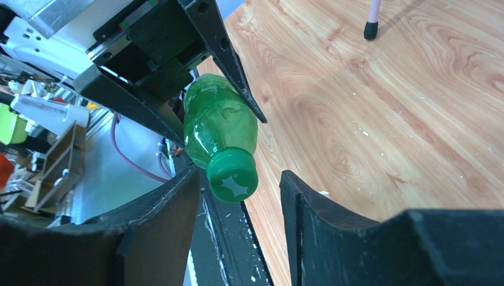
<question>Name the wider object in real life: the green cap @ (232, 173) or the green bottle.</question>
<answer>the green bottle</answer>
<question>Work out the camera-relative left/right, up/down and forward/back move that takes the green cap @ (232, 173) to the spot where the green bottle @ (219, 120) is.</question>
<answer>left by 1.1 centimetres / up by 3.3 centimetres / forward by 3.1 centimetres</answer>
